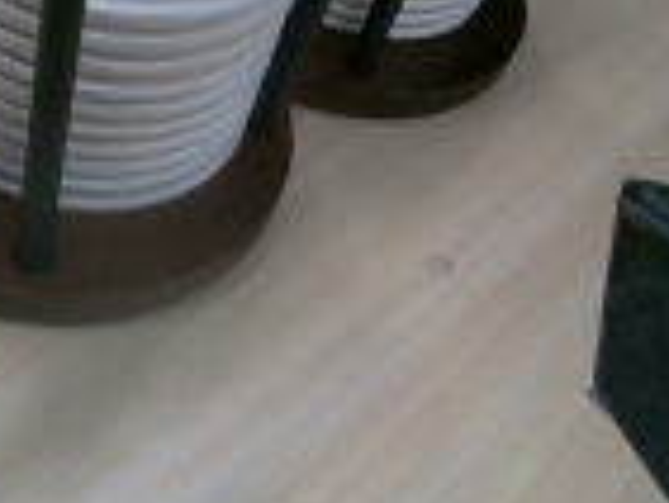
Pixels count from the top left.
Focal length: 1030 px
how much further is the point at x=609, y=130 than the point at x=206, y=363 from the cam Answer: The difference in camera distance, the point at x=609, y=130 minus the point at x=206, y=363, is 8.8 centimetres.
Say the depth of the point at x=600, y=225. Answer: Measured from the camera, the point at x=600, y=225 is 26.7 centimetres away.
Where along the depth axis is the point at x=116, y=329, counting from the camera? Answer: The camera's distance to the point at x=116, y=329 comes out to 20.1 centimetres.
What depth does the camera see the point at x=633, y=239 at? Answer: From the viewpoint of this photo, the point at x=633, y=239 is 10.2 centimetres away.
Please report the distance between the lens and the point at x=258, y=339. Answer: The point at x=258, y=339 lies at roughly 21.1 centimetres from the camera.
Guess how far the point at x=325, y=467 is from the lens. Answer: The point at x=325, y=467 lies at roughly 19.9 centimetres from the camera.
